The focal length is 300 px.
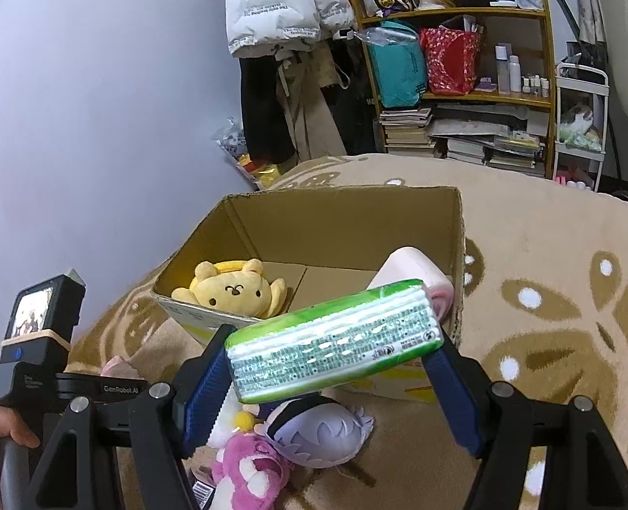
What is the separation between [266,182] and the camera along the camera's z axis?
4.195ft

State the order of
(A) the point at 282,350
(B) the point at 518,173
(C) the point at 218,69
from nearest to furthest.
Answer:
(A) the point at 282,350, (B) the point at 518,173, (C) the point at 218,69

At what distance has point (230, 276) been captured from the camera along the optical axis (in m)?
0.282

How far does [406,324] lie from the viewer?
0.306 ft

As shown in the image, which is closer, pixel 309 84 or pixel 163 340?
pixel 163 340

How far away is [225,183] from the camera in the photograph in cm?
133.6

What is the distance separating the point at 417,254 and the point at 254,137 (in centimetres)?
106.0

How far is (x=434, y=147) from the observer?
1052 mm

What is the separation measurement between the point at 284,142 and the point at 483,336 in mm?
1096

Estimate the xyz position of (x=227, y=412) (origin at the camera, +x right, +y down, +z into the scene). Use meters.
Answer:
(-0.068, 0.122, 0.206)

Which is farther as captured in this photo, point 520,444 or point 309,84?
point 309,84

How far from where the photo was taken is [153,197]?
109.6 cm

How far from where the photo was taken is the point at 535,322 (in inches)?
8.88

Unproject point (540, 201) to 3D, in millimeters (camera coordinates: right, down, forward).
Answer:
(334, -78, 352)

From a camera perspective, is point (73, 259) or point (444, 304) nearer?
point (444, 304)

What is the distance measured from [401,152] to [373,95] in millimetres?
256

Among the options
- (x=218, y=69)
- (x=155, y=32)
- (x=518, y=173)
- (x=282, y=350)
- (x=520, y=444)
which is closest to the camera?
(x=520, y=444)

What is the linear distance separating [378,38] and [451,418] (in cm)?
112.1

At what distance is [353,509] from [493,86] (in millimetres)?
1247

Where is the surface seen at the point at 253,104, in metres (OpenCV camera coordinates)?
(-0.238, -0.574, 1.040)

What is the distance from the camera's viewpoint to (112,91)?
2.695 ft

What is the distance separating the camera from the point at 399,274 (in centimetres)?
22.8

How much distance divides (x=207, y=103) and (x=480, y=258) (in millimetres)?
1233
